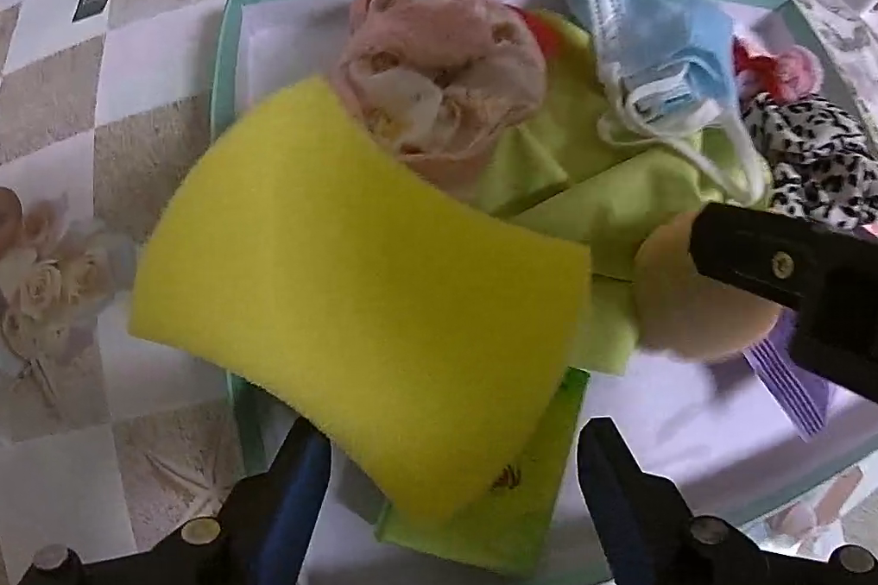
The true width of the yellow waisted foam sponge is 5.6 centimetres.
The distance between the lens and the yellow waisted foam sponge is 11.0 centimetres.
